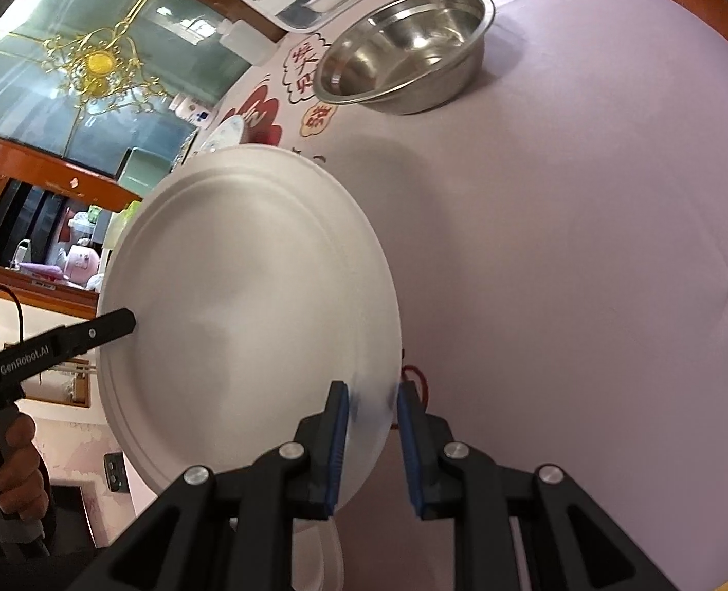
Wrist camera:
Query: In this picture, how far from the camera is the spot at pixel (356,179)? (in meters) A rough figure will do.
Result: 0.22m
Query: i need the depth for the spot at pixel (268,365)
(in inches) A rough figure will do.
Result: 6in
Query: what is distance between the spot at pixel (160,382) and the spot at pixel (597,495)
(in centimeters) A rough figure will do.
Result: 26cm
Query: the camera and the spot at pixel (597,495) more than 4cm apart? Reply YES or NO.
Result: YES
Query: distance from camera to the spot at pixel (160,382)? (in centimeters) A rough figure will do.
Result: 18cm
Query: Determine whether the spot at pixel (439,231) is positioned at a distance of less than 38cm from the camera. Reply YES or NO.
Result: YES
